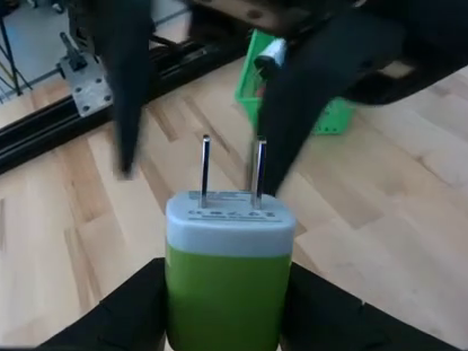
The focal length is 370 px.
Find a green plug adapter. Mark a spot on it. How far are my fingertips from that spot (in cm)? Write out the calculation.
Where the fingertips would meet: pixel (222, 270), depth ≈ 11.0 cm
Green plug adapter: pixel (229, 283), depth ≈ 7.9 cm
Forward = object depth - fingertip depth = 7.9 - 11.0 = -3.1 cm
Right of the fingertips ≈ -0.1 cm
Down from the fingertips ≈ -0.2 cm
Straight-line distance = √(forward² + right² + down²) = √((-3.1)² + (-0.1)² + (-0.2)²) = 3.1 cm
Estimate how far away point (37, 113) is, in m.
0.500
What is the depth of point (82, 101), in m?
0.481
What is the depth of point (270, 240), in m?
0.076
